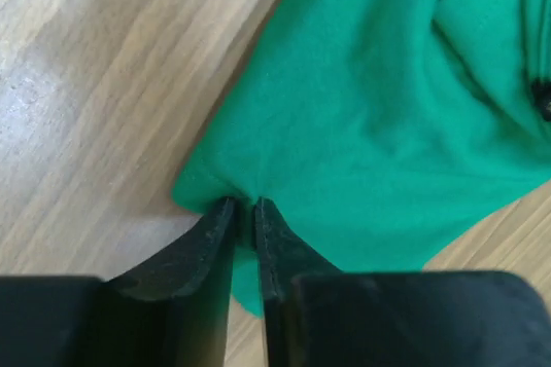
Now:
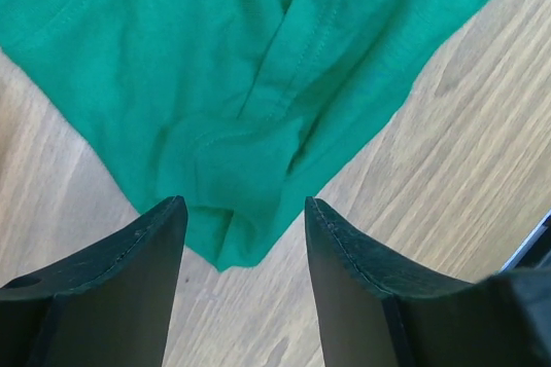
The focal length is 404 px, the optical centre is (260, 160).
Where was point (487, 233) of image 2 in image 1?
out of view
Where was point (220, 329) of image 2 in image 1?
out of view
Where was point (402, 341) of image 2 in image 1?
on the gripper
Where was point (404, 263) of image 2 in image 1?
on the gripper
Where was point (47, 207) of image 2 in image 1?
out of view
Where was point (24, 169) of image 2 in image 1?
out of view
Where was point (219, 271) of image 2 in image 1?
out of view
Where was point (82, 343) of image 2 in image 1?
on the gripper
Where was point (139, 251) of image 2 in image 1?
on the gripper
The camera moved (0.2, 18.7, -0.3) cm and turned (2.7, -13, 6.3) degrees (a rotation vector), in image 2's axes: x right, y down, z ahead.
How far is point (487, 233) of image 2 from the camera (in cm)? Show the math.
Same point in image 1: out of view, so can't triangulate
Depth ~ 24.6 cm
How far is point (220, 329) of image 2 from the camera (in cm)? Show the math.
Same point in image 1: out of view, so can't triangulate
Depth ~ 24.8 cm
